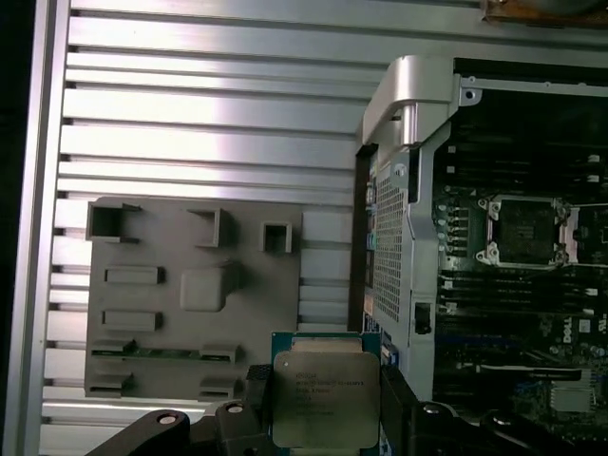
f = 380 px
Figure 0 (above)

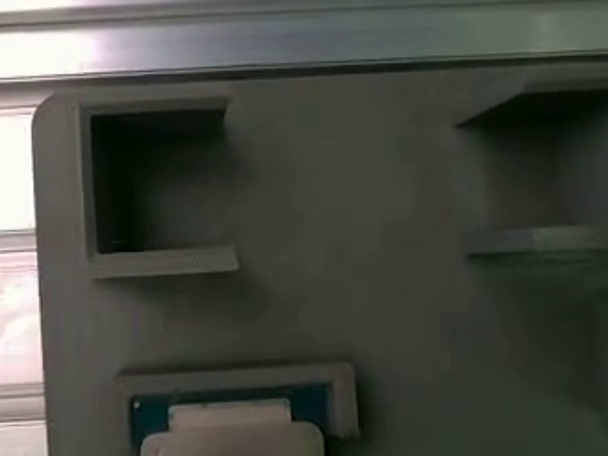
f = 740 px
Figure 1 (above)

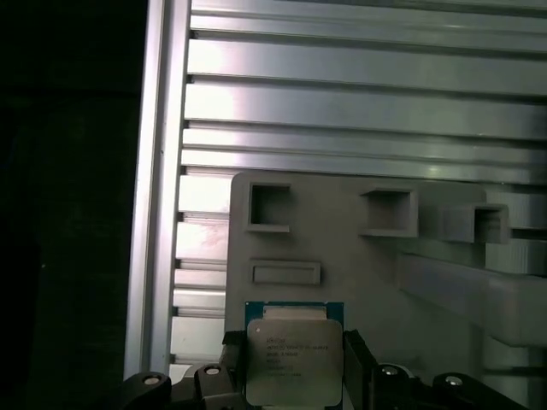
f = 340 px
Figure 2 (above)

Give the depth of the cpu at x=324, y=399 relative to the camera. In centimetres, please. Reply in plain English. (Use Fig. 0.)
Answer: Estimated at 14.8 cm.
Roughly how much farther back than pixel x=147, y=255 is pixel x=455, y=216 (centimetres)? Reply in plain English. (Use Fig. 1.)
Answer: Just about 5.0 cm.
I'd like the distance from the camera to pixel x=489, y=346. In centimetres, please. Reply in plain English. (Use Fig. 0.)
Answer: About 36.3 cm from the camera.
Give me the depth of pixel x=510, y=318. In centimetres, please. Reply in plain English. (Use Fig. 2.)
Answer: Around 14.6 cm.
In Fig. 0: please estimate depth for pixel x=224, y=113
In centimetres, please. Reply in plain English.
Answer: 40.8 cm.
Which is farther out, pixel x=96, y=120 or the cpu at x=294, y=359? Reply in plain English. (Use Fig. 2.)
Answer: Pixel x=96, y=120 is deeper.
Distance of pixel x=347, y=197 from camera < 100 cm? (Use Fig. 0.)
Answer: yes
